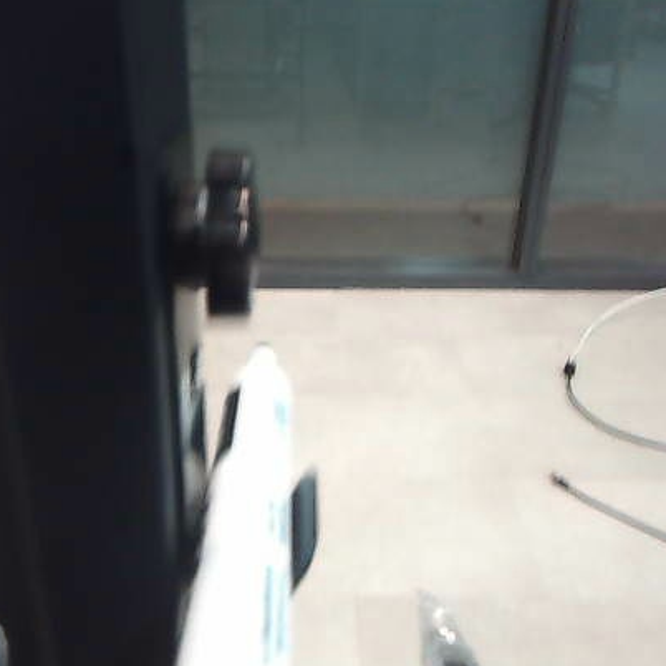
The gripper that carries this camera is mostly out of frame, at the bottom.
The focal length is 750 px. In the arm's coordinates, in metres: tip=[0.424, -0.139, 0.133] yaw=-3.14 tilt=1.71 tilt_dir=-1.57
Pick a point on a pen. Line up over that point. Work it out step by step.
Pen: pixel (244, 570)
Going straight down, the gripper lands at: (212, 646)
Offset right in the image ≈ 0.003 m
Offset up in the image ≈ 0.013 m
Image right, in the arm's axes = (cos(yaw), sin(yaw)) = (cos(-3.14), sin(-3.14)) = (-1.000, -0.002)
Image up, in the arm's axes = (-sin(yaw), cos(yaw)) = (0.002, -1.000)
Move = offset right × image right + offset up × image up = 0.003 × (-1.000, -0.002) + 0.013 × (0.002, -1.000) = (-0.003, -0.013) m
Target = tip + move = (0.424, -0.139) + (-0.003, -0.013) = (0.421, -0.152) m
Length of the move = √((-0.003)² + (-0.013)²) = 0.013 m
Lined up already (within 0.02 m)? 0.013 < 0.02, so yes
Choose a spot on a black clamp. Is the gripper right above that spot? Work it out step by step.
Black clamp: pixel (221, 222)
Going straight down, the gripper lands at: (212, 646)
Offset right in the image ≈ 0.001 m
Offset up in the image ≈ 0.018 m
Image right, in the arm's axes = (cos(yaw), sin(yaw)) = (cos(-3.14), sin(-3.14)) = (-1.000, -0.002)
Image up, in the arm's axes = (-sin(yaw), cos(yaw)) = (0.002, -1.000)
Move = offset right × image right + offset up × image up = 0.001 × (-1.000, -0.002) + 0.018 × (0.002, -1.000) = (-0.001, -0.018) m
Target = tip + move = (0.424, -0.139) + (-0.001, -0.018) = (0.423, -0.157) m
Length of the move = √((-0.001)² + (-0.018)²) = 0.018 m
Lined up (within 0.02 m)? 0.018 < 0.02, so yes
